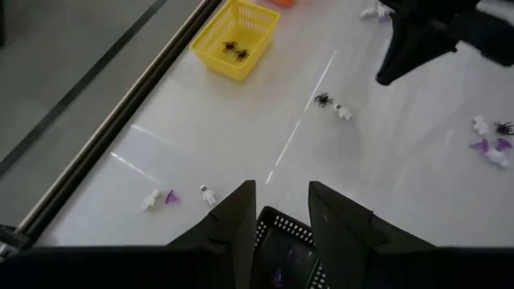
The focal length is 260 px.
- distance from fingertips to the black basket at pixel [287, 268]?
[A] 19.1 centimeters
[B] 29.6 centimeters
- [B]
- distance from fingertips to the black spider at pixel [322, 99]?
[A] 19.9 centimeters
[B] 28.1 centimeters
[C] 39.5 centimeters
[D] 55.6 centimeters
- [C]
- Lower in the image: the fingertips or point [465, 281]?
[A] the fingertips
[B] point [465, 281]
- [B]
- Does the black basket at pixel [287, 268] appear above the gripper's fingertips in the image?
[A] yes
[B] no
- [B]
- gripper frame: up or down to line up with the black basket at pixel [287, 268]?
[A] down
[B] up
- [A]
